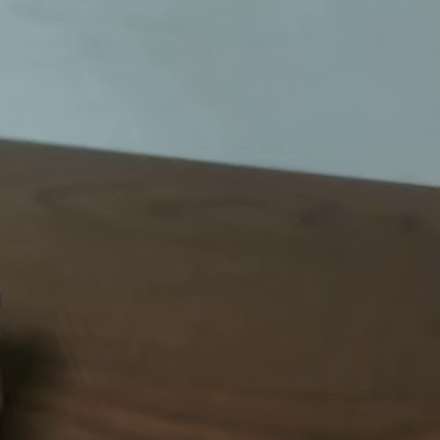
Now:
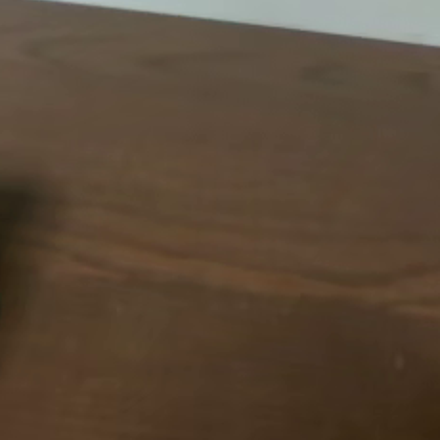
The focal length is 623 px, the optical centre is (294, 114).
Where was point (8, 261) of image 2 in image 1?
[15, 428]
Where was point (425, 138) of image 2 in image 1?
[418, 285]
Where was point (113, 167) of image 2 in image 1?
[118, 323]
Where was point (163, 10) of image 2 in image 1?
[167, 153]
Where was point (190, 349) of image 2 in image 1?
out of view
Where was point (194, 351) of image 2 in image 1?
out of view
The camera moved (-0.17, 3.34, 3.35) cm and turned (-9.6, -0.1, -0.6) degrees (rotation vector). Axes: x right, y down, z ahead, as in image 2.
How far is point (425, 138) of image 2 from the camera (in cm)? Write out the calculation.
Match in image 1: (418, 285)
Lens distortion: small
Corrected for the turn = (418, 285) rotated by (9.6, 0.1, 0.6) degrees = (414, 178)
Shift in y = 178 - 138 = 40 px
Pixels from centre = 178 - 114 = 64 px
Depth = (focal length × move down - pixels from centre × move ahead) / shift = (623 × 3.34 - 64 × 3.35) / 40 = (2080.82 - 214.4) / 40 = 1866.42 / 40 = 46.7 cm
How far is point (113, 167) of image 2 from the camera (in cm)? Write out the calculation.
Match in image 1: (118, 323)
Lens distortion: small
Corrected for the turn = (118, 323) rotated by (9.6, 0.1, 0.6) degrees = (125, 210)
Shift in y = 210 - 167 = 43 px
Pixels from centre = 210 - 114 = 96 px
Depth = (focal length × move down - pixels from centre × move ahead) / shift = (623 × 3.34 - 96 × 3.35) / 43 = (2080.82 - 321.6) / 43 = 1759.22 / 43 = 40.9 cm
